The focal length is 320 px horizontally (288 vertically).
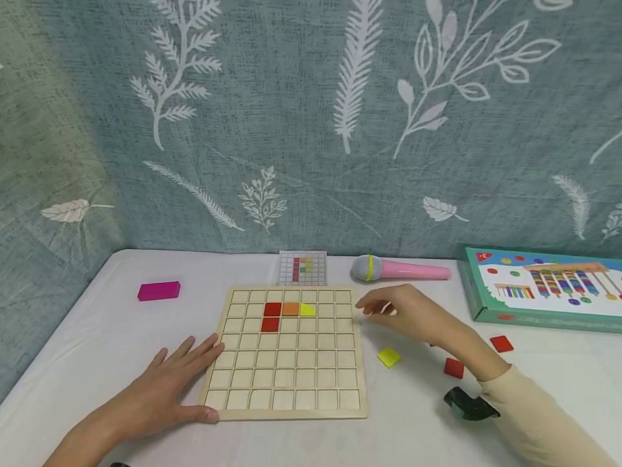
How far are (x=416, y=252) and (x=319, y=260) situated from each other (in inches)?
7.52

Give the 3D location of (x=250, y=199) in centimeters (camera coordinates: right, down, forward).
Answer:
(-9.8, -6.2, 52.4)

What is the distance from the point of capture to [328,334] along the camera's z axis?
1.625ft

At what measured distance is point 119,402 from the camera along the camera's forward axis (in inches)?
14.09

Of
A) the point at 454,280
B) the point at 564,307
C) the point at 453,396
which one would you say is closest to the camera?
the point at 453,396

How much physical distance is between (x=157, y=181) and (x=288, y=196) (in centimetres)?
20.4

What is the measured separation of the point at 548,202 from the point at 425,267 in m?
0.236

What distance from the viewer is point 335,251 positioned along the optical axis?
2.082 feet

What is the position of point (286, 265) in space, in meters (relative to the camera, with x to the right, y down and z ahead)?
(-0.045, 0.066, 0.602)

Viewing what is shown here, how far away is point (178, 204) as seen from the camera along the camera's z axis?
54.5cm

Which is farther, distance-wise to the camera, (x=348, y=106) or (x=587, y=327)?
(x=587, y=327)

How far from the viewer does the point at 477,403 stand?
0.377 metres

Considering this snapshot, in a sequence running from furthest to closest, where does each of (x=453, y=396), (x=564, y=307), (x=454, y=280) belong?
(x=454, y=280), (x=564, y=307), (x=453, y=396)

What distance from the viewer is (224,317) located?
0.519 meters

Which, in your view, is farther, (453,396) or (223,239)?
(223,239)

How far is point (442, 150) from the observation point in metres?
0.450

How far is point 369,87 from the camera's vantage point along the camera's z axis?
0.397m

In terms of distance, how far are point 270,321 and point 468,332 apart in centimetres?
28.9

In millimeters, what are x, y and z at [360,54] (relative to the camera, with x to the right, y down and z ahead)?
(58, -232, 370)

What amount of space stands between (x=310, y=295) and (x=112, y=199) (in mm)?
382

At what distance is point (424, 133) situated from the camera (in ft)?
1.401

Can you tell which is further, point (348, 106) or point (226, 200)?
point (226, 200)

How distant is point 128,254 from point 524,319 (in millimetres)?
704
